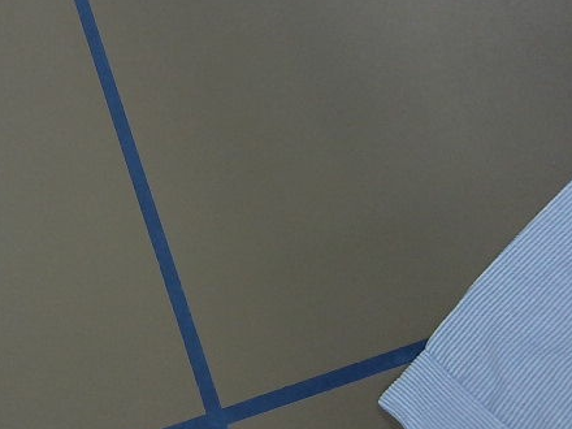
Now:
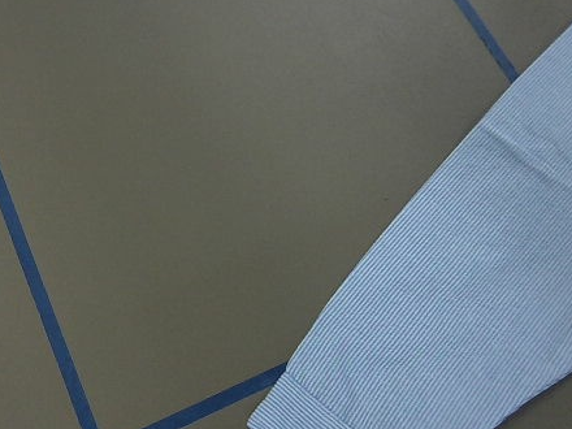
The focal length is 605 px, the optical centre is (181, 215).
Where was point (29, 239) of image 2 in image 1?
[150, 184]
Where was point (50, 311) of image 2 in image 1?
[169, 261]
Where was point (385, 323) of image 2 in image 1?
[544, 306]
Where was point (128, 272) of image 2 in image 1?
[255, 226]
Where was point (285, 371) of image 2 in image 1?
[424, 349]
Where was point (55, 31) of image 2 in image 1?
out of view
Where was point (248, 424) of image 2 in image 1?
[380, 402]
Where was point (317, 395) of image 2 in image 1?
[461, 379]
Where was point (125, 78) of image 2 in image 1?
[261, 13]
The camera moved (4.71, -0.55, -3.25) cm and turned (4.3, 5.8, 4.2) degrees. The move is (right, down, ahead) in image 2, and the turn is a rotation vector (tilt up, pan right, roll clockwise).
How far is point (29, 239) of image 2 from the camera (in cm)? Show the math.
Match in image 1: (150, 184)
Lens distortion: small
Corrected for the turn = (150, 184) rotated by (-4.3, -5.8, -4.2) degrees = (88, 234)
Disparity in x = 88 - 29 = 59 px
Pixels from centre = 88 - 181 = -93 px
Depth = (focal length * move right - pixels from centre * move ahead) / disparity = (605 * 4.71 - (-93) * (-3.25)) / 59 = (2849.55 - 302.25) / 59 = 2547.3 / 59 = 43.2 cm
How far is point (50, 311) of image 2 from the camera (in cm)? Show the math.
Match in image 1: (169, 261)
Lens distortion: small
Corrected for the turn = (169, 261) rotated by (-4.3, -5.8, -4.2) degrees = (112, 311)
Disparity in x = 112 - 50 = 62 px
Pixels from centre = 112 - 181 = -69 px
Depth = (focal length * move right - pixels from centre * move ahead) / disparity = (605 * 4.71 - (-69) * (-3.25)) / 62 = (2849.55 - 224.25) / 62 = 2625.3 / 62 = 42.3 cm
